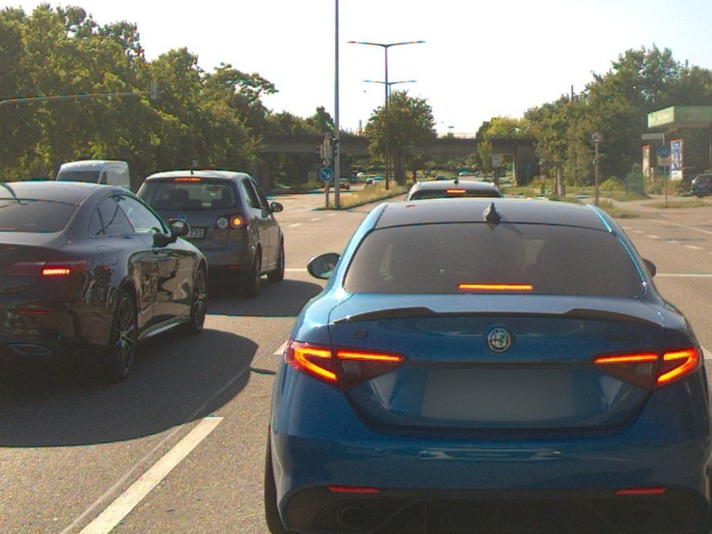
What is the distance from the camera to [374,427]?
180 inches

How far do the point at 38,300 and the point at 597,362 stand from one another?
17.1 ft

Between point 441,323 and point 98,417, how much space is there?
14.0ft

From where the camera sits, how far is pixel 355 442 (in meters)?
4.68

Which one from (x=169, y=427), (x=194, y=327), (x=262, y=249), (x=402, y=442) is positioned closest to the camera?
(x=402, y=442)

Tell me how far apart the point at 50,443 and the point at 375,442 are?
11.4 ft

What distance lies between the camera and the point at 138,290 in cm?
1009

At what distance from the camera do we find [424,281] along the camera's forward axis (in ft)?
16.0

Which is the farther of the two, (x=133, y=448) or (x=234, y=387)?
(x=234, y=387)

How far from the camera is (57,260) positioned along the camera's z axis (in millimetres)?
8965

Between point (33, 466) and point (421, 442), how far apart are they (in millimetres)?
3112

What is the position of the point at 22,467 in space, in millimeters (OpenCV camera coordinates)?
(-1740, 999, 6936)

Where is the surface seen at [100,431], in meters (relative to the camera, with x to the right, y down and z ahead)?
(-1.55, 0.95, 7.96)

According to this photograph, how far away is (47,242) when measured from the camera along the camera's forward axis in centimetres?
896

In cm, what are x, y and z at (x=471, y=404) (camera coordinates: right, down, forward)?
(43, 49, 472)

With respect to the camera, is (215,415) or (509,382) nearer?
(509,382)

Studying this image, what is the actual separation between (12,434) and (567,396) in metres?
4.36

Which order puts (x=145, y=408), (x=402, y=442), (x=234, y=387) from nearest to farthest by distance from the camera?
1. (x=402, y=442)
2. (x=145, y=408)
3. (x=234, y=387)

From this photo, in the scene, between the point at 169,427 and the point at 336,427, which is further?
the point at 169,427

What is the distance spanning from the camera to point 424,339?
4.59m

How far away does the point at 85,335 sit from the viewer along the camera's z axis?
9073 millimetres

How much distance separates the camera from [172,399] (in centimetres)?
897

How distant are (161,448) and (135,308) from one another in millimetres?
2744
